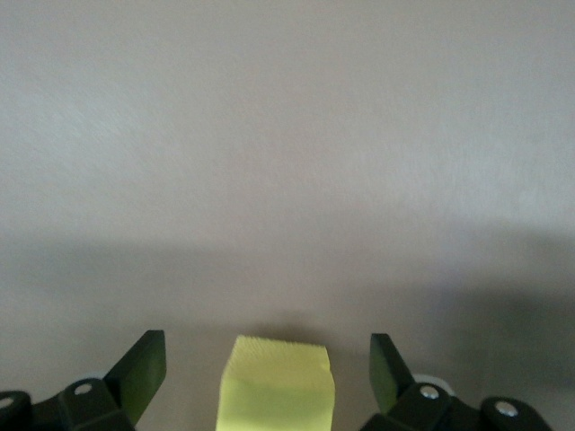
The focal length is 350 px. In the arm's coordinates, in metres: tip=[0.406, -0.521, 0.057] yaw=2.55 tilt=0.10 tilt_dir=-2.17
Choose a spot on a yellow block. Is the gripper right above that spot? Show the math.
Yellow block: pixel (275, 384)
Going straight down, the gripper lands at: (274, 315)
Gap right in the picture ~ 0.003 m
Gap up in the picture ~ -0.020 m
Picture right, in the arm's axes = (cos(yaw), sin(yaw)) = (cos(2.55), sin(2.55)) = (-0.830, 0.558)
Picture up, in the arm's axes = (-sin(yaw), cos(yaw)) = (-0.558, -0.830)
Move = gap right * picture right + gap up * picture up = 0.003 * (-0.830, 0.558) + (-0.020) * (-0.558, -0.830) = (0.009, 0.018) m
Target = tip + move = (0.406, -0.521) + (0.009, 0.018) = (0.415, -0.503) m
Distance to move = sqrt(0.009**2 + 0.018**2) = 0.02012 m
Lined up (within 0.02 m)? 0.02012 >= 0.02, so no
